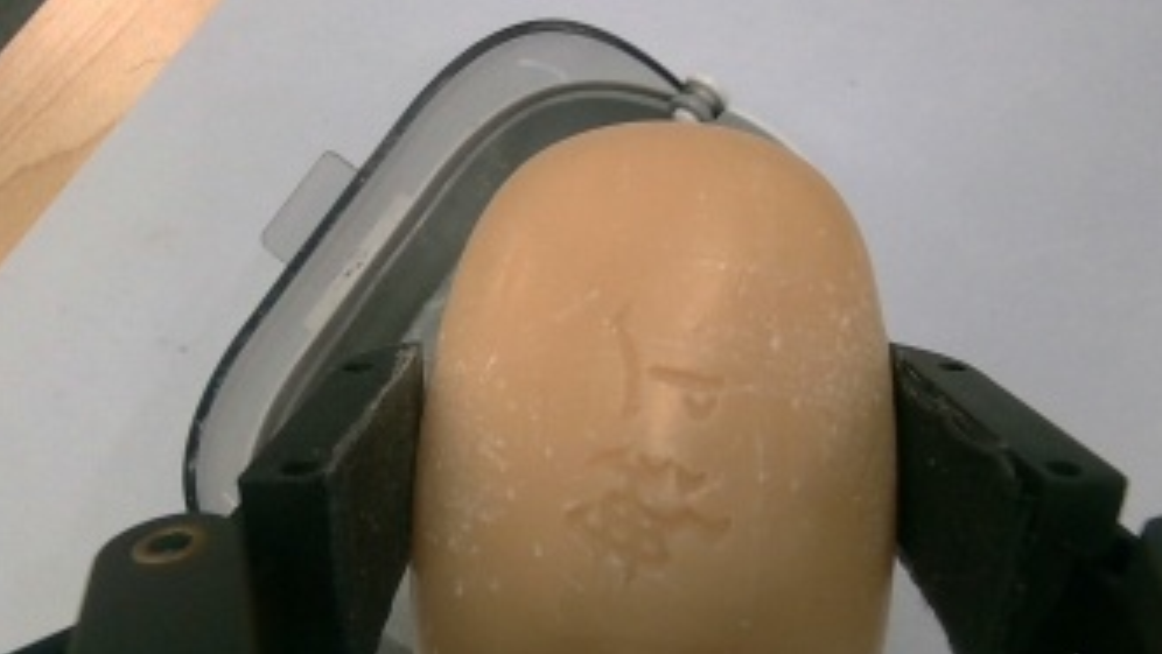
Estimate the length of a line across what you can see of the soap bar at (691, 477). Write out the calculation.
Physical span ≈ 5.7 cm
Edges: (418, 477), (894, 477)
Span in pixels = 894 - 418 = 476 px
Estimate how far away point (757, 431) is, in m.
0.081
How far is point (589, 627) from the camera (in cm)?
7.8
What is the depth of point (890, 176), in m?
0.192
